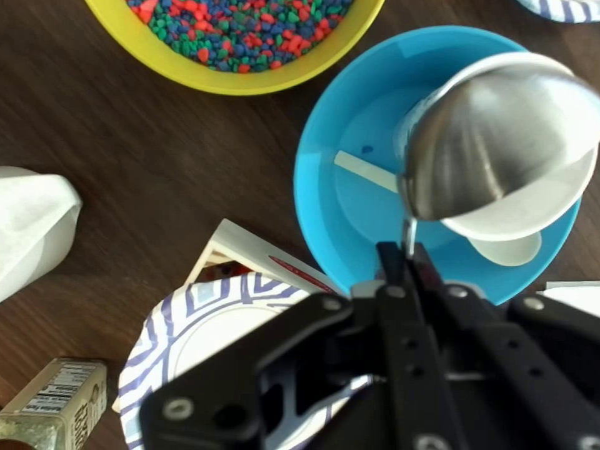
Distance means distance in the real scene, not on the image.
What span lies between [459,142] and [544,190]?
130mm

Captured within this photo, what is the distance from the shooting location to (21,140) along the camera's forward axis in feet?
1.053

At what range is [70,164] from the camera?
0.325 meters

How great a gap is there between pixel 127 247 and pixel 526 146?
0.288 m

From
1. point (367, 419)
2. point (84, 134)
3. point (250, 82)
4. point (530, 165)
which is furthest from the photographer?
point (84, 134)

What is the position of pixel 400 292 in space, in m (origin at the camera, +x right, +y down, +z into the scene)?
(0.028, 0.019, 0.128)

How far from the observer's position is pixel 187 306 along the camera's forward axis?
273mm

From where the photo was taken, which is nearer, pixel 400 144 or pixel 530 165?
pixel 530 165

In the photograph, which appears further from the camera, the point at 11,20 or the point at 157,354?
the point at 11,20

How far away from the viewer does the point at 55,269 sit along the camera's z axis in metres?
0.342

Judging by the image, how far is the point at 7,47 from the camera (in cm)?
30.7

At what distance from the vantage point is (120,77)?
0.314 m

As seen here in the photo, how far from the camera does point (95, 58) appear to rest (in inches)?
12.23

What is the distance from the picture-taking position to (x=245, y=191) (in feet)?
1.090

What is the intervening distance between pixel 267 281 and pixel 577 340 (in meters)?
0.189

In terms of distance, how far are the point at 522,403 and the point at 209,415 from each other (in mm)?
56

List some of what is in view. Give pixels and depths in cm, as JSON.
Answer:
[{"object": "white patterned coffee cup", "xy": [530, 209], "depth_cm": 23.3}]

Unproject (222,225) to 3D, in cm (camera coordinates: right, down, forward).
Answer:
(-5.2, 0.0, 31.5)
